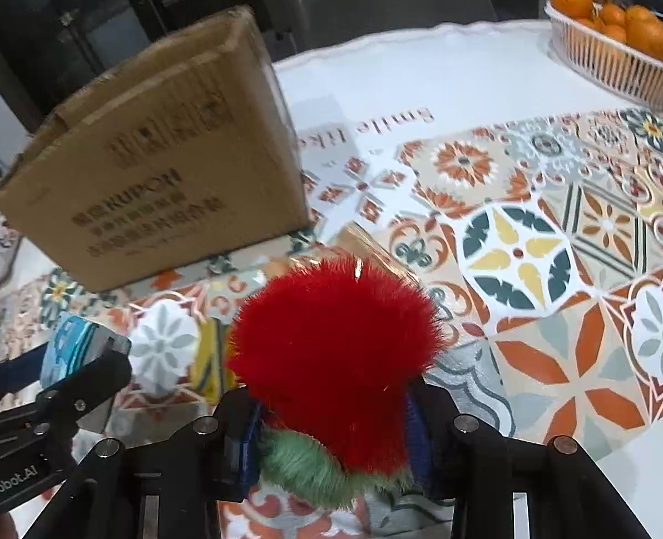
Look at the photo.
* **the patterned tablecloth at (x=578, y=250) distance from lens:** 0.20 m
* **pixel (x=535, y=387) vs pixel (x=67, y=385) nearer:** pixel (x=67, y=385)
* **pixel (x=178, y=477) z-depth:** 0.06 m
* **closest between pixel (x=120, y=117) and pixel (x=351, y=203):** pixel (x=120, y=117)
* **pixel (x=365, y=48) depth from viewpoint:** 0.44 m
